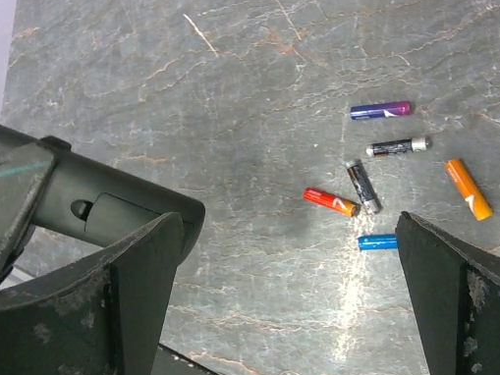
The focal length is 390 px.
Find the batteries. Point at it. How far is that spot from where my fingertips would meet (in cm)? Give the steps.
Where the fingertips would meet: pixel (287, 224), depth ≈ 14.9 cm
Batteries: pixel (363, 186), depth ≈ 28.2 cm
Ahead = object depth − fingertip depth = 28.2 − 14.9 = 13.3 cm
Right of the fingertips ≈ 5.4 cm
Down from the fingertips ≈ -1.2 cm
Total distance = √(ahead² + right² + down²) = √(13.3² + 5.4² + (-1.2)²) = 14.4 cm
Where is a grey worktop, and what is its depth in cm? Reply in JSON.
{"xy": [178, 60], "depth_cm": 39.0}
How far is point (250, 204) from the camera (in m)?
0.339
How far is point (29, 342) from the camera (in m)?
0.064
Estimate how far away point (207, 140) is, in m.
0.366
